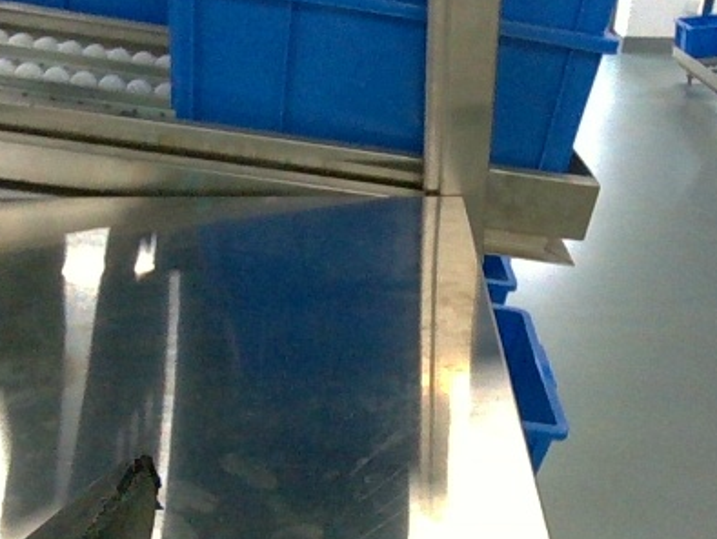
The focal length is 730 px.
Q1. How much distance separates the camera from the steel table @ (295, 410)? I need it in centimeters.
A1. Approx. 44.6 centimeters.

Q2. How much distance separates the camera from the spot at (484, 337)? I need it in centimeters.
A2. Approx. 52.1 centimeters.

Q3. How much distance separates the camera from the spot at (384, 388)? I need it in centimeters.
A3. Approx. 46.6 centimeters.

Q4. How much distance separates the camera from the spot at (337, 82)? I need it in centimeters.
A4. Approx. 80.8 centimeters.

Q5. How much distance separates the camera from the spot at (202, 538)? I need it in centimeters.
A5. Approx. 35.4 centimeters.

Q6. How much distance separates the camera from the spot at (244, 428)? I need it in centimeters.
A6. Approx. 43.0 centimeters.

